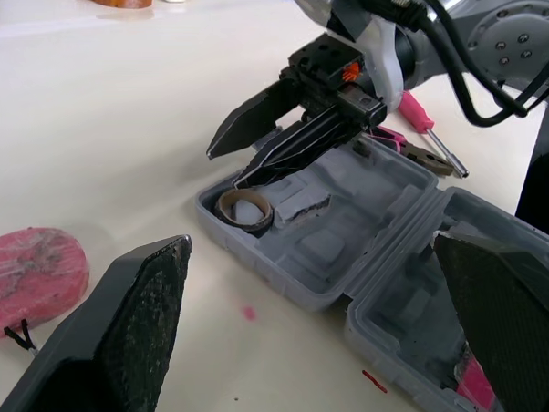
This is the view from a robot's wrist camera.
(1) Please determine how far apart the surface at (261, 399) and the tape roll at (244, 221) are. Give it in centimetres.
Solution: 11.4
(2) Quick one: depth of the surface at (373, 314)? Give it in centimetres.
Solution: 20.9
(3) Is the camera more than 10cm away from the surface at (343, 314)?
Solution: Yes.
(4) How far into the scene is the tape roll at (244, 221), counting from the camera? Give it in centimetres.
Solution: 25.3
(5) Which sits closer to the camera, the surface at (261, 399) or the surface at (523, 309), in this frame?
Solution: surface at (523, 309)
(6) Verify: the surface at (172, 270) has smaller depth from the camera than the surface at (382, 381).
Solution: Yes.
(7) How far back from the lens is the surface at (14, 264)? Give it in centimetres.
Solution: 20.1
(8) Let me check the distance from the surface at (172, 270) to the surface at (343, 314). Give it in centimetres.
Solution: 15.7
